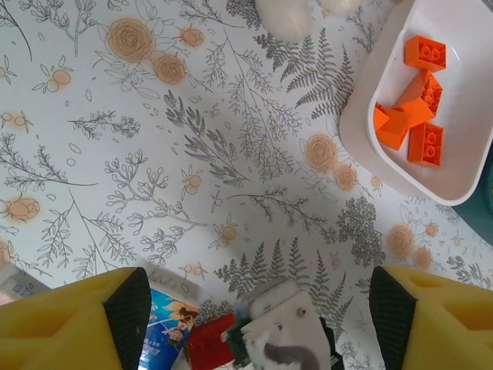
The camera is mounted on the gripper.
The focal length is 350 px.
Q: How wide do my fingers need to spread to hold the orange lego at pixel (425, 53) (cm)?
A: 5.4 cm
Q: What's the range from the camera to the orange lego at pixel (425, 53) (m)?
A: 0.424 m
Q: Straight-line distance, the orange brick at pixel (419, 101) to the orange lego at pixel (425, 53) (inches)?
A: 3.1 in
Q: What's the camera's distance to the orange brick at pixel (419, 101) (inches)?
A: 15.3 in
